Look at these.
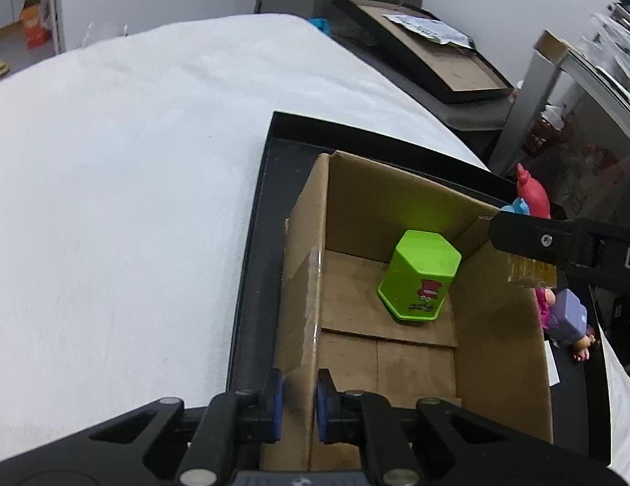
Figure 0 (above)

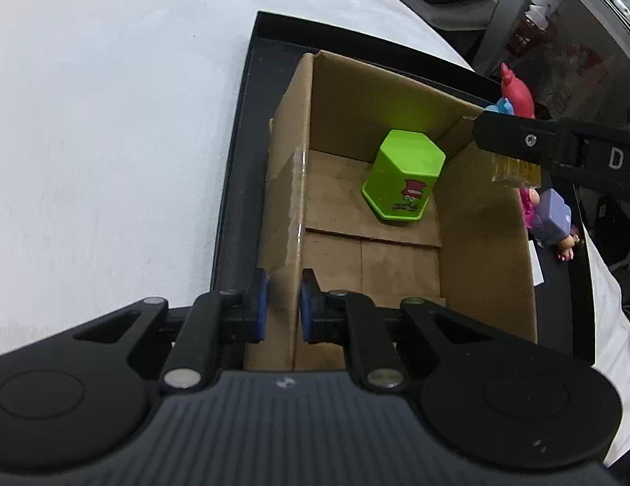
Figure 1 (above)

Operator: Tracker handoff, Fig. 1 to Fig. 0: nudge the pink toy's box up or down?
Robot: Down
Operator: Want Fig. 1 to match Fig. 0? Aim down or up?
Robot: Up
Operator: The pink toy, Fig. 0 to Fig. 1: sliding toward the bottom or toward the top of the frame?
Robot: Toward the top
